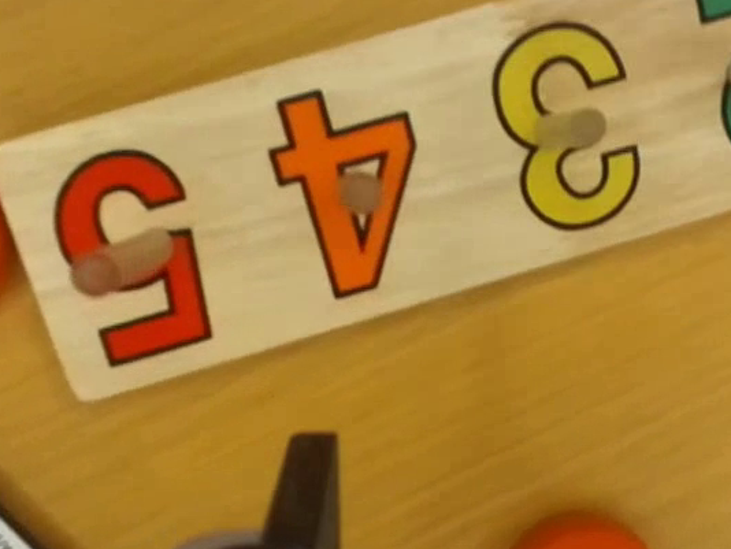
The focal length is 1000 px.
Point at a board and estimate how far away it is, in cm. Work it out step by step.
Position in the image: (214, 163)
Edges: (502, 2), (577, 256)
Apparent size = √((577 - 502)² + (256 - 2)²) = 265 px
Real size ≈ 5.2 cm
Distance = focal length · real size / apparent size = 1000 · 5.2 / 265 = 19.6 cm
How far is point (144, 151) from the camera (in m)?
0.193
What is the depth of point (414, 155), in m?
0.198
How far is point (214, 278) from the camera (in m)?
0.199
